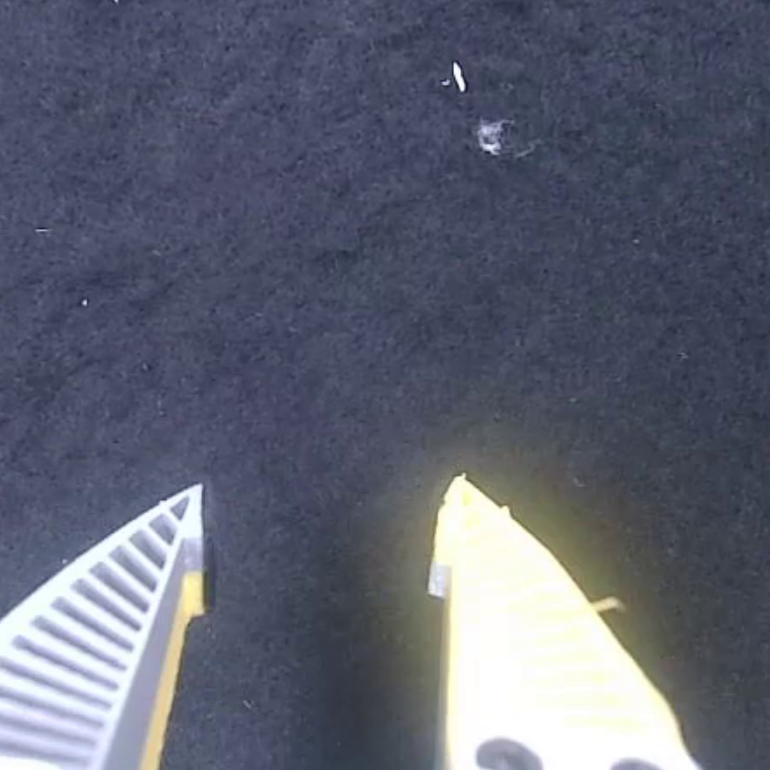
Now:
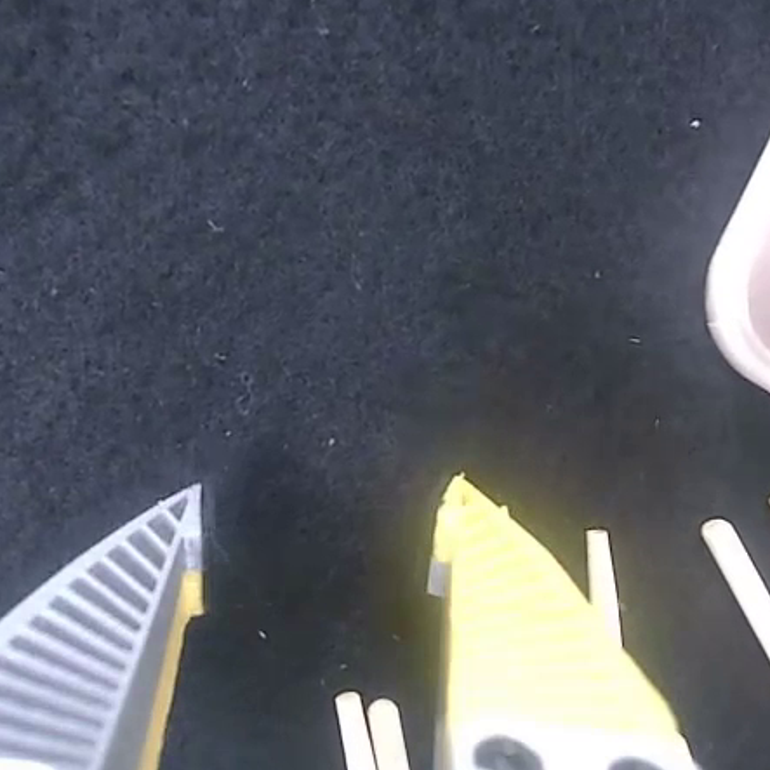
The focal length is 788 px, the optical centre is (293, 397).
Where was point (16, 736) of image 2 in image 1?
on the gripper
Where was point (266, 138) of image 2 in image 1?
[629, 417]
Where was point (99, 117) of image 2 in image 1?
[512, 376]
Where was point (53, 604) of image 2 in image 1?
on the gripper
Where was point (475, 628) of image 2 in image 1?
on the gripper
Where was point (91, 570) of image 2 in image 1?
on the gripper
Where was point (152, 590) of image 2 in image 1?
on the gripper
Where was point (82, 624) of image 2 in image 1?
on the gripper
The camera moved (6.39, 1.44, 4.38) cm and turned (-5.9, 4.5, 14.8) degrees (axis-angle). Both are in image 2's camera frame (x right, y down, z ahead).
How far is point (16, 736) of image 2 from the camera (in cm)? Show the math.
Same point in image 1: it moves with the camera, so can't triangulate
Estimated depth ≈ 8.0 cm
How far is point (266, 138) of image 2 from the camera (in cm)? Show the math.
Same point in image 1: (629, 417)
Lens distortion: small
Without the rotation = (629, 417) rotated by (5.9, -4.5, -14.8) degrees = (545, 260)
Disparity in x = 545 − 266 = 279 px
Pixels from centre = 545 − 293 = 252 px
Depth = (focal length × move right − pixels from centre × move ahead) / disparity = (788 × 6.39 − 252 × 4.38) / 279 = (5035.32 − 1103.76) / 279 = 3931.56 / 279 = 14.1 cm
